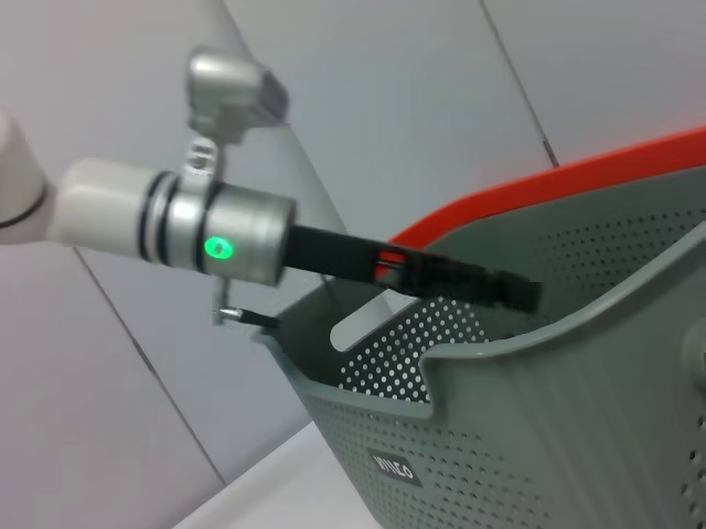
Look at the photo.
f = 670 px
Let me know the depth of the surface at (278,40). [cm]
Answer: The surface at (278,40) sits about 77.6 cm away.
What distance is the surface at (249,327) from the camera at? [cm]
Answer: Approximately 85.5 cm.
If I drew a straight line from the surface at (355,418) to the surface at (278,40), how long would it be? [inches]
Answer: ~20.1 in
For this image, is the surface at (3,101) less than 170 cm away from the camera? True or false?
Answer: true
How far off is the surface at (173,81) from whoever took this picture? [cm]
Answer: Its depth is about 80.6 cm.
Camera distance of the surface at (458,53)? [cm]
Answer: The camera is 58.0 cm from the surface at (458,53).
